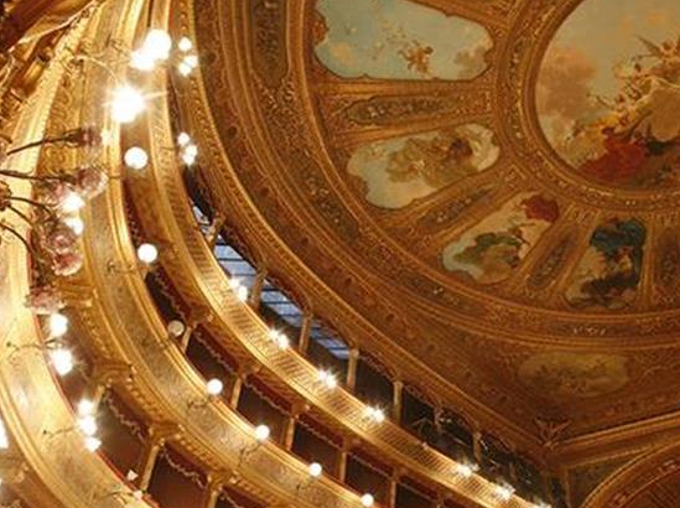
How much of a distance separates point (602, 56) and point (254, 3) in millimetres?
7045

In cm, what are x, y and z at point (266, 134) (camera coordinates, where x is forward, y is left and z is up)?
(1462, 141, 229)

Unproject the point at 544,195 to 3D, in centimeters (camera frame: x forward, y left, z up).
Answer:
(1697, -446, 128)

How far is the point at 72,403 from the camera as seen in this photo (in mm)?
8748

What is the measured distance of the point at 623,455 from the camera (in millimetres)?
17283

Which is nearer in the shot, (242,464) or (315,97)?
(242,464)

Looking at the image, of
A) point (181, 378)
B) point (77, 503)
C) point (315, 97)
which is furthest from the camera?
point (315, 97)

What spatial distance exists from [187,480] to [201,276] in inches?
118

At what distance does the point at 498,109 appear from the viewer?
15.8m

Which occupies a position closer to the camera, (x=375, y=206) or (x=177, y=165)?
(x=177, y=165)

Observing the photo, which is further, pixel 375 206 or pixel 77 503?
pixel 375 206

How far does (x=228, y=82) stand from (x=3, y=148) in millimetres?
10000

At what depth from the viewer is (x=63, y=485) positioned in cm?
810

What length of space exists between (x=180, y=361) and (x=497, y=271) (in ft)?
31.2

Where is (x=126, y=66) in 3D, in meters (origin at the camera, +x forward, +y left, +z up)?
(7.93, 2.23, 1.96)

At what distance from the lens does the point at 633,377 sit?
18194mm

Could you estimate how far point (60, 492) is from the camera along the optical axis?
804 centimetres

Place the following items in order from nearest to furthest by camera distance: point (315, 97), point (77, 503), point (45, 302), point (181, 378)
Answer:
point (45, 302), point (77, 503), point (181, 378), point (315, 97)

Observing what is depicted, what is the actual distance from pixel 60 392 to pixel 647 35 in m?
13.0

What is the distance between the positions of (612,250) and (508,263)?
7.73 feet

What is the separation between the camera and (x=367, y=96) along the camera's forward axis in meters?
15.3

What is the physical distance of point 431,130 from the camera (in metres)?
15.8

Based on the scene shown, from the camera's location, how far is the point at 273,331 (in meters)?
12.4
